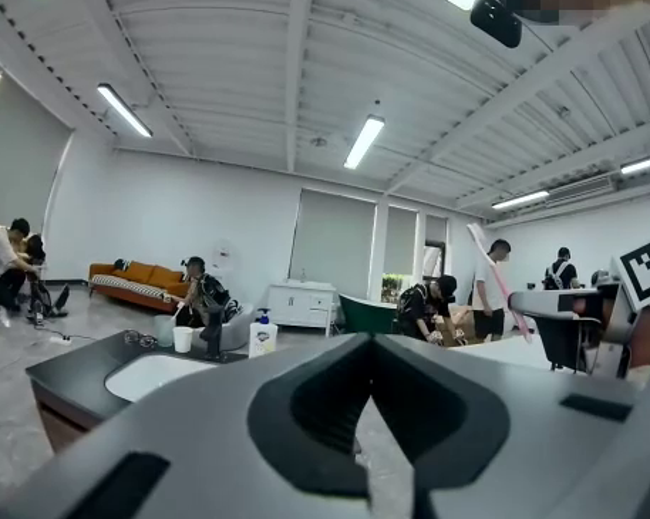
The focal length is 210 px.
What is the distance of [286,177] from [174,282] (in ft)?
8.781

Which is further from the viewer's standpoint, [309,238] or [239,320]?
[309,238]

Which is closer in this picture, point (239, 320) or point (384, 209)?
point (239, 320)

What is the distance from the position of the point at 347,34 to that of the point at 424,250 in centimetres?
411.5

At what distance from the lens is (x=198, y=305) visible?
248.6 centimetres

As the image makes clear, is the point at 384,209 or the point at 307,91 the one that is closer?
the point at 307,91

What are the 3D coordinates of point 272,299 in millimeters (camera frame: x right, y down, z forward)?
(-796, 602, 3284)

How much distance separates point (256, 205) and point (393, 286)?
3.079m

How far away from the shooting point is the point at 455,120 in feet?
5.934

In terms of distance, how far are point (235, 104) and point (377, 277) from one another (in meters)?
3.674

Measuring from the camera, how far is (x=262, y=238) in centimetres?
382.8

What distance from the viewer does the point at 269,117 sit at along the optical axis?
2444 mm

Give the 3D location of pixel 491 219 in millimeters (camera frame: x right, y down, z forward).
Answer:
(4015, -900, 4172)

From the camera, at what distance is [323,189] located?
4.040 meters

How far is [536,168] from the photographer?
2.110m

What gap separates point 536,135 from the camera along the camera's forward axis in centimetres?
153.0

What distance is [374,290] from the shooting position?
4120 millimetres
